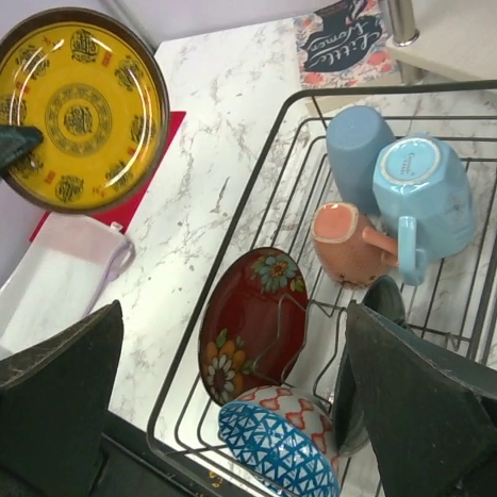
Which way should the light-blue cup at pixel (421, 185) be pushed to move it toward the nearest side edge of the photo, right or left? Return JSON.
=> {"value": "right"}
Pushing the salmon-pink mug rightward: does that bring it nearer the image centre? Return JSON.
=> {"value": "no"}
